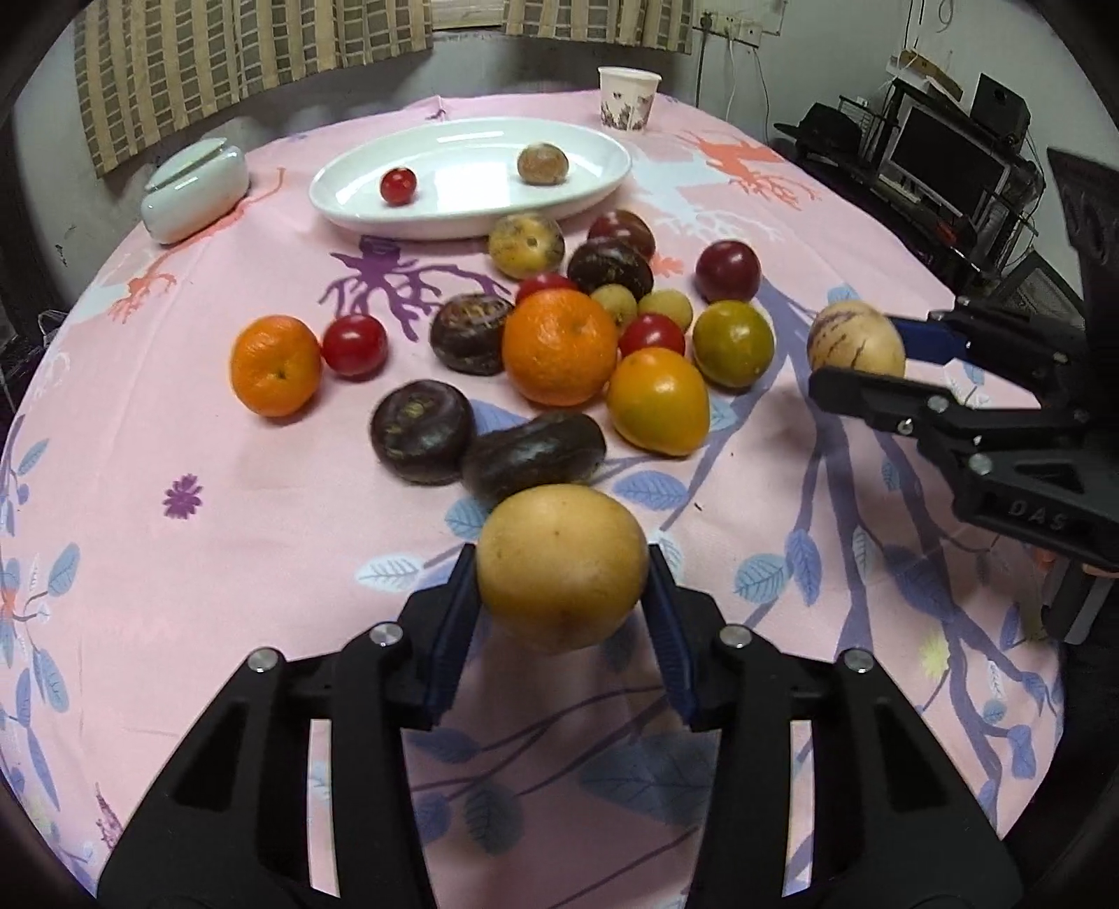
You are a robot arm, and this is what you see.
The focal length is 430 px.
To get the brown round fruit seen at [540, 163] sharp after focusing on the round yellow-brown fruit seen at [564, 563], would the focus have to move closer in?
[A] yes [B] no
-> [B] no
If this image loads line by line from the top down, which of the paper cup seen at [628, 96] or the round yellow-brown fruit seen at [564, 563] appears on screen first?
[A] the round yellow-brown fruit [B] the paper cup
-> [B] the paper cup
If the round yellow-brown fruit seen at [564, 563] were picked up and set down right beside the paper cup seen at [628, 96], would it have moved mostly away from the camera or toward the camera?
[A] toward the camera [B] away from the camera
-> [B] away from the camera
To slide the paper cup seen at [628, 96] toward the cherry tomato seen at [397, 186], which way do I push it, right or left, from the camera's view?
[A] right [B] left
-> [B] left
A cursor meant for the cherry tomato seen at [397, 186] was placed on the paper cup seen at [628, 96] by mistake. Which direction, as seen in this photo, corrects it: right or left?
[A] right [B] left
-> [B] left
